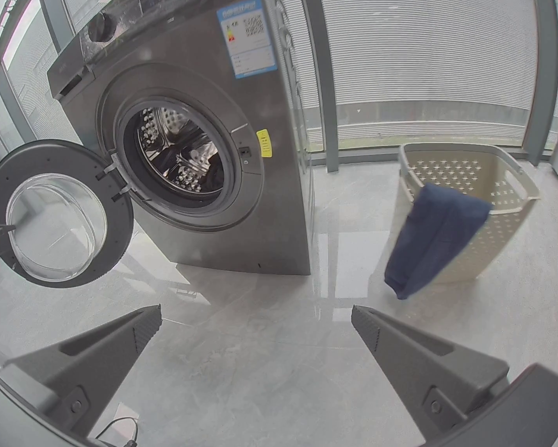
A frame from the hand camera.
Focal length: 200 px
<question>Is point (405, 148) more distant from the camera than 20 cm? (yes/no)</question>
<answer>Yes</answer>
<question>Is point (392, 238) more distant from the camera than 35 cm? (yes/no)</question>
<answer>Yes</answer>
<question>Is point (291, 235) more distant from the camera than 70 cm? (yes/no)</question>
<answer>No</answer>
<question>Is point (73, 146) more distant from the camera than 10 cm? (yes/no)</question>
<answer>Yes</answer>
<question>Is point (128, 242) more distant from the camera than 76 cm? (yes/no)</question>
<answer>No</answer>
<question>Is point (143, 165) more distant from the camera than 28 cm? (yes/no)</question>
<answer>Yes</answer>
